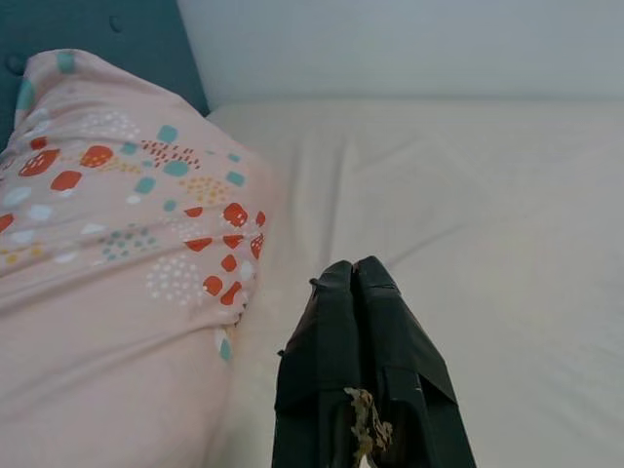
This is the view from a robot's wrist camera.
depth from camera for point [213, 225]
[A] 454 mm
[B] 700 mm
A
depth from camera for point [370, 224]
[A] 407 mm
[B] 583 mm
B
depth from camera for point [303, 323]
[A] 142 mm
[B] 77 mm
B
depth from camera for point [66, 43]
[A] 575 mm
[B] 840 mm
A
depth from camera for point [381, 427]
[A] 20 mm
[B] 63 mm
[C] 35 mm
B
